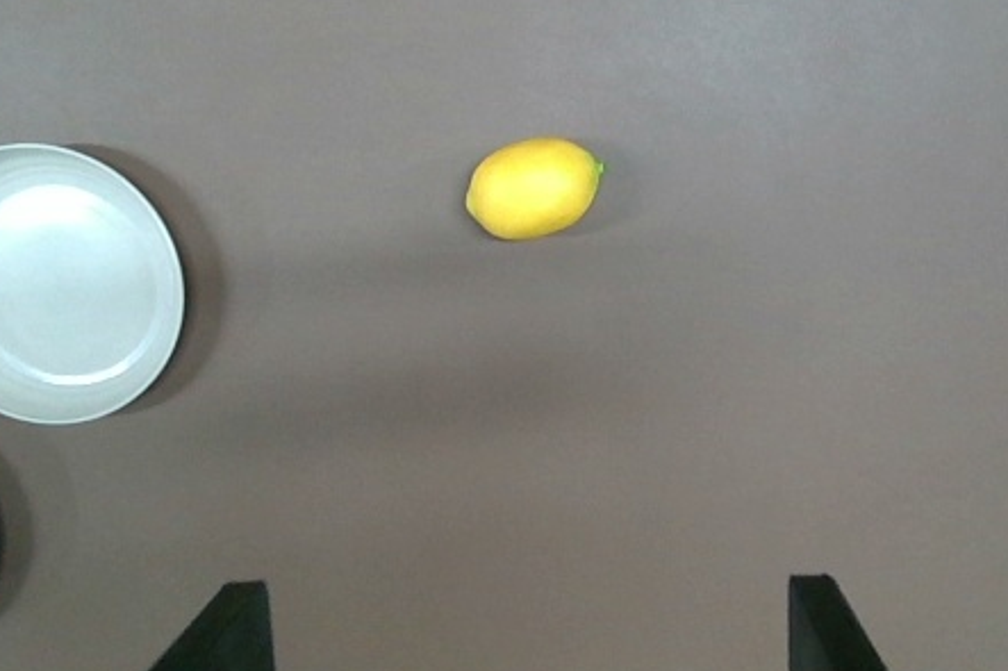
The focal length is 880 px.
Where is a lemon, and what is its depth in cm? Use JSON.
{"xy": [531, 187], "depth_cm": 55.4}
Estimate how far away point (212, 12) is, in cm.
59.5
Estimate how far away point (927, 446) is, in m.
0.635
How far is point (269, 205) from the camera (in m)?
0.617
